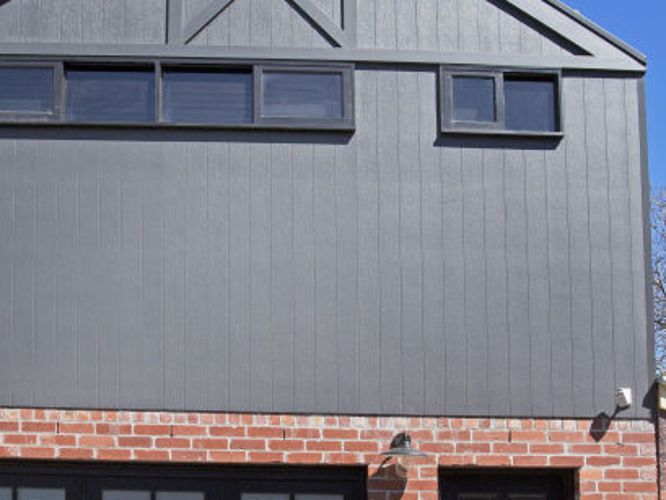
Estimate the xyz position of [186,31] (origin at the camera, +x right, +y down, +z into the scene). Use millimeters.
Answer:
(-1073, -1595, 8101)

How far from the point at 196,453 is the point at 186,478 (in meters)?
0.26

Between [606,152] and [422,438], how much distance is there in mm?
2516

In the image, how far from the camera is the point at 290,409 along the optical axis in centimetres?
774

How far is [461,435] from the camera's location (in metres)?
7.75

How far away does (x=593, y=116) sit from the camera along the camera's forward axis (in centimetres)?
820

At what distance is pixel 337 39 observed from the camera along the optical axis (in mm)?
8127

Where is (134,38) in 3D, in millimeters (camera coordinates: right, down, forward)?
(-1463, -1557, 8146)

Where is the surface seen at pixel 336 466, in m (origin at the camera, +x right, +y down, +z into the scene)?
(0.02, 1.54, 7.77)

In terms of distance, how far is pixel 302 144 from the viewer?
8.03 metres

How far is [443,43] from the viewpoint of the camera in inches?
323

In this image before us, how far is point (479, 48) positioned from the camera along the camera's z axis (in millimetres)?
8248

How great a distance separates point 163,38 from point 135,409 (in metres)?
2.71

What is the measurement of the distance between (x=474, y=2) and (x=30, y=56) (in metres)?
3.31

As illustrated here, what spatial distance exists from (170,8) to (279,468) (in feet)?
11.3

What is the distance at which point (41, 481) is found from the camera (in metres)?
7.80

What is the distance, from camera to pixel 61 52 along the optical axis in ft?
26.5

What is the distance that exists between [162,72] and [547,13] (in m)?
2.89
